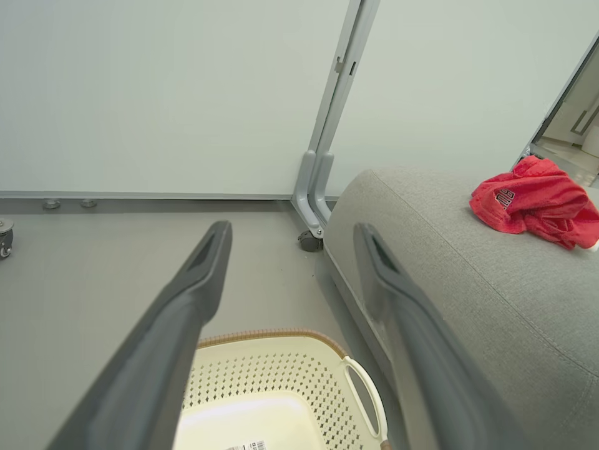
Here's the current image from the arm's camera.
> Which sits in front relative to the camera, the spot at (581, 136) or the spot at (363, 41)?
Looks like the spot at (363, 41).
> From the camera's point of view, is the spot at (262, 250) more than 50 centimetres away? Return a boolean.
True
> The spot at (450, 139) — depth? (in cm)
Close to 110.7 centimetres.
> Could you estimate how far the spot at (200, 131) is from the camera? (in cm)
It's about 75.1 centimetres away.
> In three-dimensional space, how far apart are the spot at (450, 139) and the spot at (178, 118)? (in cm)
Best guess: 91.3 centimetres.
> What's the distance from my viewpoint to the spot at (178, 118)? (in cm)
I'd say 71.0 centimetres.
